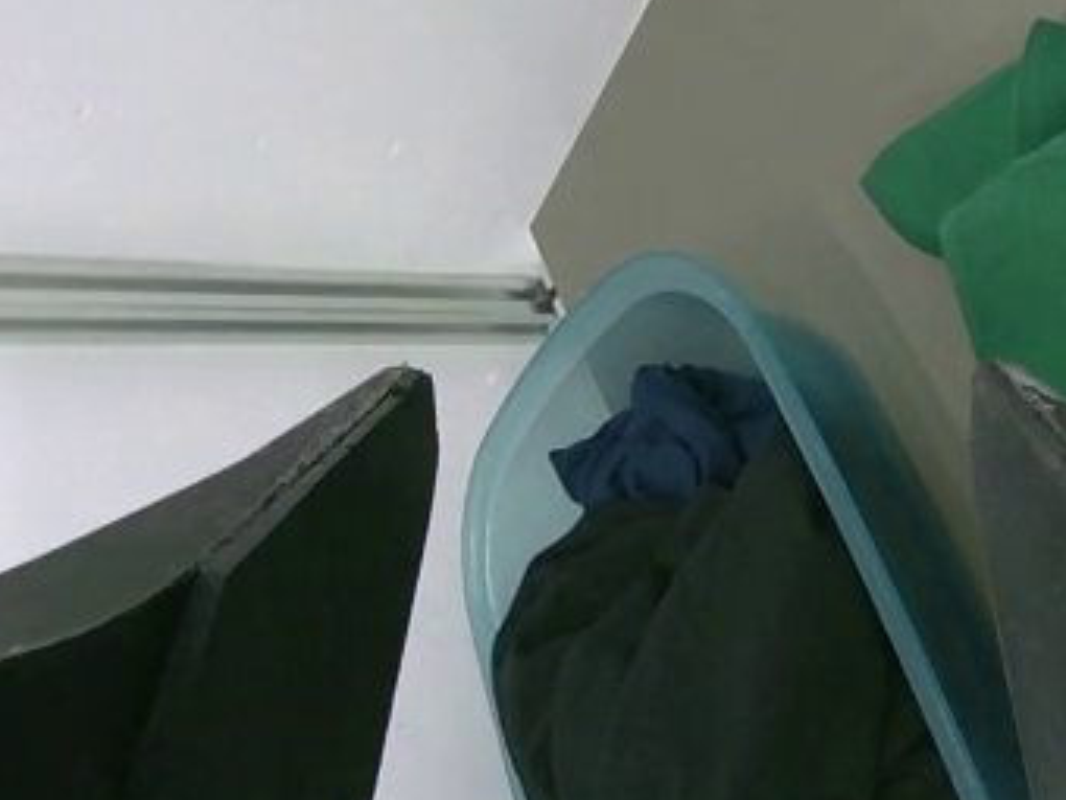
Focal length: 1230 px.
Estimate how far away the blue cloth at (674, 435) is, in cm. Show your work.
Actual span ≈ 8.1 cm
Edges: (604, 504), (735, 377)
Span in the image = √((735 − 604)² + (504 − 377)²) = 182 px
Depth = focal length × actual span / span in the image = 1230 × 8.1 / 182 = 54.7 cm
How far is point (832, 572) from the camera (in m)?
0.395
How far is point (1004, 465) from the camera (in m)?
0.131
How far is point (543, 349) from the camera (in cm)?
53.3
